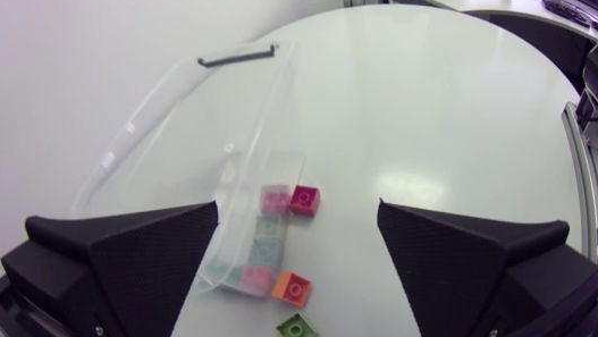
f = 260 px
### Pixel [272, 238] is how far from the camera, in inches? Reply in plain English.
11.8 inches or so.

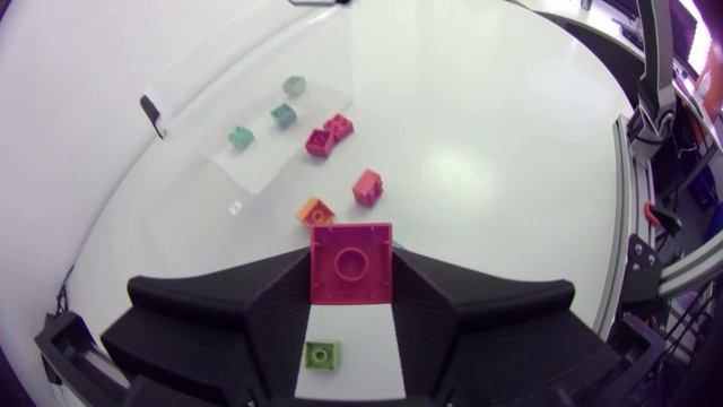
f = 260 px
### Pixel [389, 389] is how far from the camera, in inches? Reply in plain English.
7.7 inches or so.

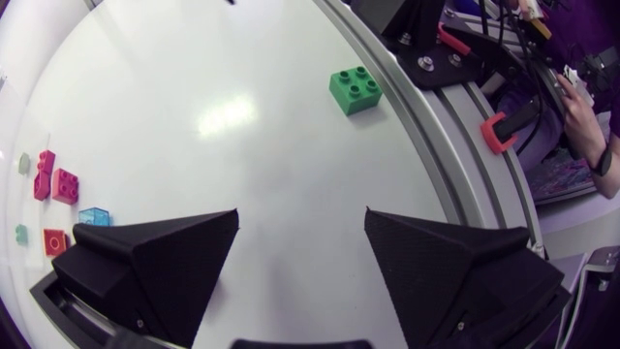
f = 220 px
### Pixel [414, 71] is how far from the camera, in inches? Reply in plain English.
5.4 inches or so.

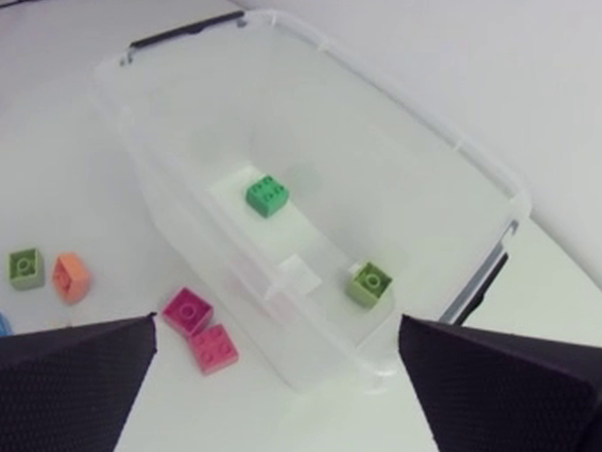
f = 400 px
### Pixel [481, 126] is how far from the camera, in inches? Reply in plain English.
19.9 inches or so.

